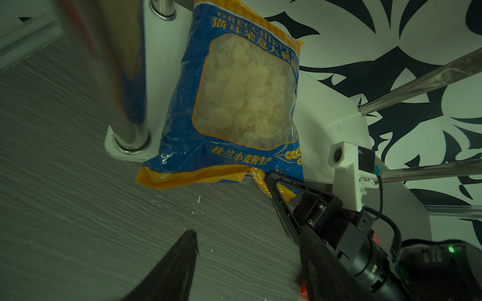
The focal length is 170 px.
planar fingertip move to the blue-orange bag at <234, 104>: 0.012 m to the left and 0.042 m up
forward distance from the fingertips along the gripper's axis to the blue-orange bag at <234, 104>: 0.122 m
